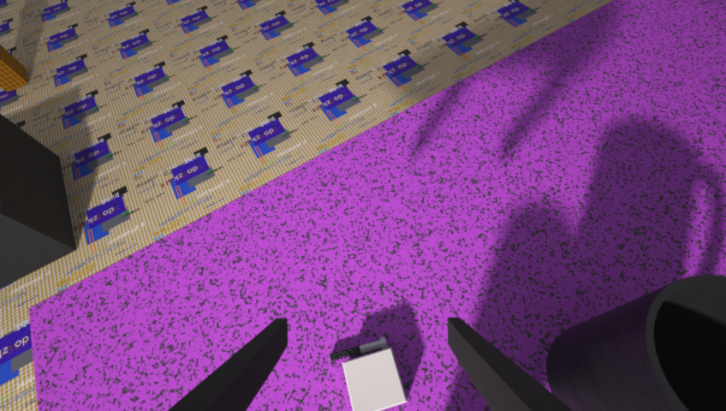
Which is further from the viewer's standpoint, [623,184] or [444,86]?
[444,86]

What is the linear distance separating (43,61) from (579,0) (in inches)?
110.50

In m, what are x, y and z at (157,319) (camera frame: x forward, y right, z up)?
(0.278, -0.165, -0.091)

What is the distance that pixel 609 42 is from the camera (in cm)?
39.2

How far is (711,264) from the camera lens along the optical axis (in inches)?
10.36

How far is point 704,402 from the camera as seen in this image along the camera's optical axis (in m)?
0.192

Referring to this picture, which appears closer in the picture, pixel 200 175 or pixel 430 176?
pixel 430 176

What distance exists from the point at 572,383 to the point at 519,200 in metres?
0.148

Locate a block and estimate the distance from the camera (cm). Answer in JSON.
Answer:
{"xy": [374, 381], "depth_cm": 22.2}

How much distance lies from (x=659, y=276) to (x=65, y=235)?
1.620m

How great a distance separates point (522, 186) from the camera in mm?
310

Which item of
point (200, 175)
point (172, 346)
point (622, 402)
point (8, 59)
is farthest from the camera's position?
point (8, 59)

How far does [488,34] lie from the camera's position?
1.663m

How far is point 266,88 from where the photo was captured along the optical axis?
63.20 inches

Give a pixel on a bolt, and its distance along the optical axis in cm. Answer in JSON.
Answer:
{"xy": [360, 349], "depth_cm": 24.7}

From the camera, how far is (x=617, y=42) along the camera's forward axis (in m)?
0.391

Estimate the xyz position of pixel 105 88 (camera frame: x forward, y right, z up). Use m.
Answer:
(1.703, -1.261, 0.573)

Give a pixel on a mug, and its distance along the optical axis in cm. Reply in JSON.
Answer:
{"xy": [627, 360], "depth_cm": 15.3}

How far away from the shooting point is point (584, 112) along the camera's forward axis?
34.6cm

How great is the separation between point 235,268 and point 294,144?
118.3 cm
